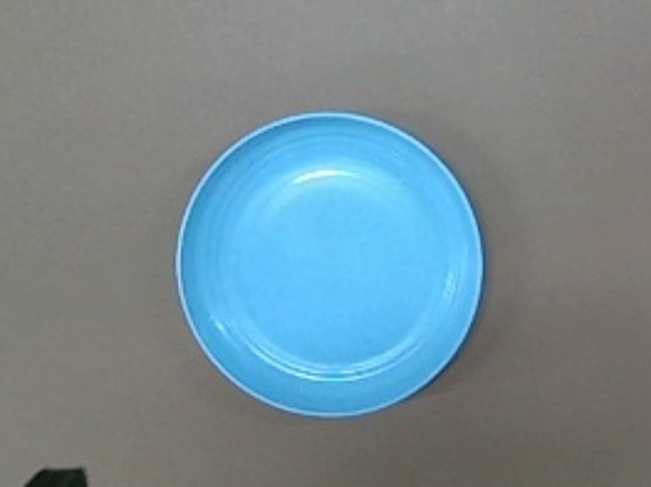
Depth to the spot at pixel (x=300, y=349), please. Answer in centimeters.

65.4 centimeters, roughly.

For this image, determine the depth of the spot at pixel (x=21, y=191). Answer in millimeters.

671 millimeters or so.

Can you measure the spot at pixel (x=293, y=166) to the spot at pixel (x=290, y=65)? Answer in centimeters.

approx 6.7 centimeters

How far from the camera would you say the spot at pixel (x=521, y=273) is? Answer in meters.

The camera is 0.636 meters from the spot at pixel (x=521, y=273).

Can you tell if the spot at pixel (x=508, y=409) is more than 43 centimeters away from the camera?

Yes

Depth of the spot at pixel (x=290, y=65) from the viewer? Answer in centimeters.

Its depth is about 63.4 centimeters.

